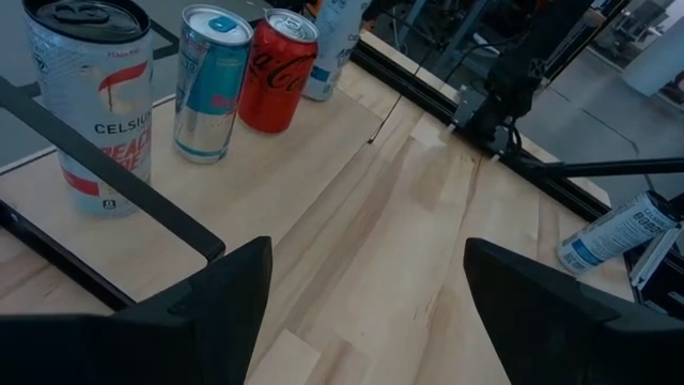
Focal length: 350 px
Along where the gripper points, the separation between its tips and the canned beverage near <217, 31> is 7.4 inches.
The arm's lateral step to align the jaws with the canned beverage near <217, 31> is 4.2 inches to the left.
